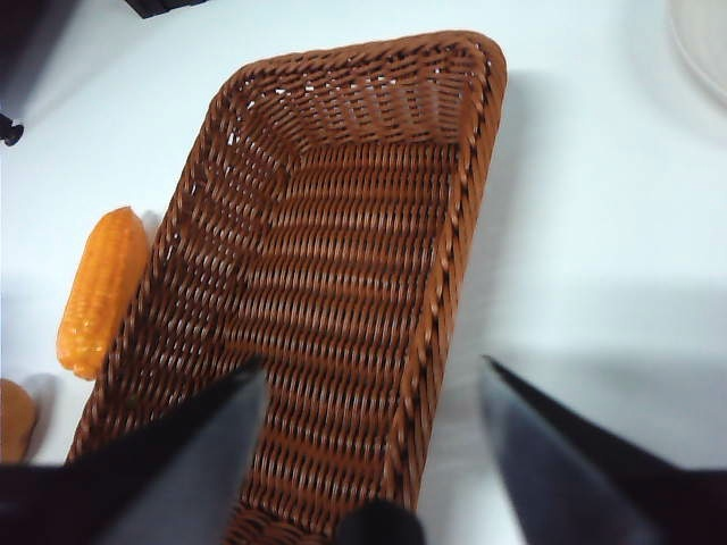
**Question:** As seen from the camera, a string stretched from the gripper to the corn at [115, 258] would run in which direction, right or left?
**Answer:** left

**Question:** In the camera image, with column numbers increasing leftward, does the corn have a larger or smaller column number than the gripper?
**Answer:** larger

